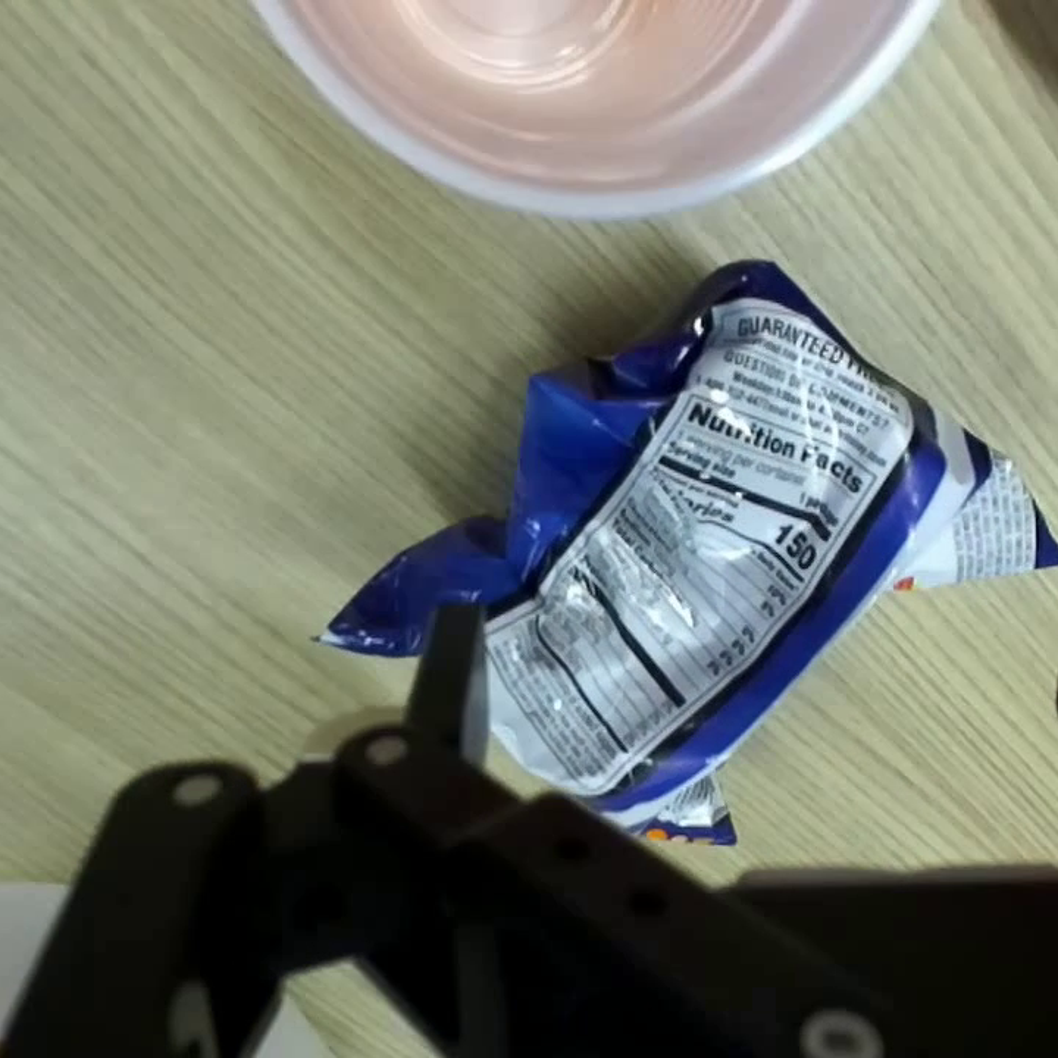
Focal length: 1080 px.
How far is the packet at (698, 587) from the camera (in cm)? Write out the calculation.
Real size ≈ 11.1 cm
Opposite edges: (540, 777), (880, 372)
Size in the image = √((880 − 540)² + (777 − 372)²) = 529 px
Depth = focal length × real size / size in the image = 1080 × 11.1 / 529 = 22.7 cm
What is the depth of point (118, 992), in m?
0.083
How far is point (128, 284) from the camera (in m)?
0.241
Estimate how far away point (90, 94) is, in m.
0.227
